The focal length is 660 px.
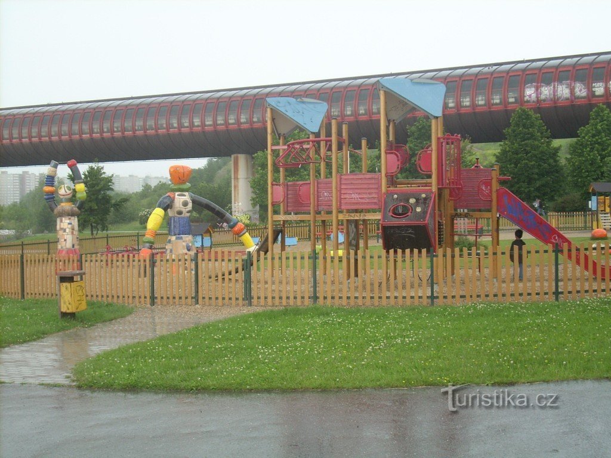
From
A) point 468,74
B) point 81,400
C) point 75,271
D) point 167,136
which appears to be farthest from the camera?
point 167,136

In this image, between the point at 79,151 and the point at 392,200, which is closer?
the point at 392,200

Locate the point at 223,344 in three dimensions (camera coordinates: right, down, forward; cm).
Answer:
(-125, 176, 1007)

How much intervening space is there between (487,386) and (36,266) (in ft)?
40.9

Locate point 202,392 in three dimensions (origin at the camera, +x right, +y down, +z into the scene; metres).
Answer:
(-1.24, 1.96, 7.96)

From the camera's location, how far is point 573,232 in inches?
1453

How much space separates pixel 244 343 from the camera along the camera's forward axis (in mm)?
10117

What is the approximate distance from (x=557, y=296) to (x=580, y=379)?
592 centimetres

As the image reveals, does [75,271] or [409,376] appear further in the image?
[75,271]

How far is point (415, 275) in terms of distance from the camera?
12.9 metres

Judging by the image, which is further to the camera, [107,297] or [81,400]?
[107,297]

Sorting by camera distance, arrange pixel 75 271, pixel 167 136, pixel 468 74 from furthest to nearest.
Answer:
pixel 167 136
pixel 468 74
pixel 75 271

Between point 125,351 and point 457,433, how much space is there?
5.58m

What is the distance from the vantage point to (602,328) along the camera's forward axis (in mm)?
10141

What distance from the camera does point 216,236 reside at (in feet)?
128

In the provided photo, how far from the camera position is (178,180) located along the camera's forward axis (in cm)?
1933

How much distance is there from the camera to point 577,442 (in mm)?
5945

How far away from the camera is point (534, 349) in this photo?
29.4ft

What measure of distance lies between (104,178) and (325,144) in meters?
28.6

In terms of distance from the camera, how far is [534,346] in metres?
9.09

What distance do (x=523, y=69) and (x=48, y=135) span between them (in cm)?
3686

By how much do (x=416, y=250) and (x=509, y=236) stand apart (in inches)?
919

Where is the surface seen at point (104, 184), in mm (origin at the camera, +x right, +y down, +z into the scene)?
(-13892, -3076, 45906)
